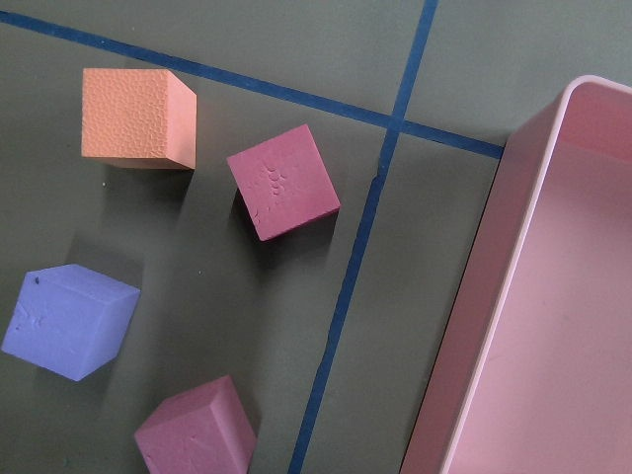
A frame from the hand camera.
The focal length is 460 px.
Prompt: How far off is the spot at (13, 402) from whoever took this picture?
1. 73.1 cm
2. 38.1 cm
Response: 2.

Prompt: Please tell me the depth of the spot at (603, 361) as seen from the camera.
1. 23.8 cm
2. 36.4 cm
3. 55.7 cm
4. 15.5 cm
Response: 2.

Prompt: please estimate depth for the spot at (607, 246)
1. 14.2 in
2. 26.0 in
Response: 1.

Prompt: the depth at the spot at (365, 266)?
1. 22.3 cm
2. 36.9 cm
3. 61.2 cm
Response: 2.

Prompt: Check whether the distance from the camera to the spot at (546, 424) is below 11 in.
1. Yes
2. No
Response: 2.

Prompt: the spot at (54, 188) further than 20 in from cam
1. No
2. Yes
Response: 1.

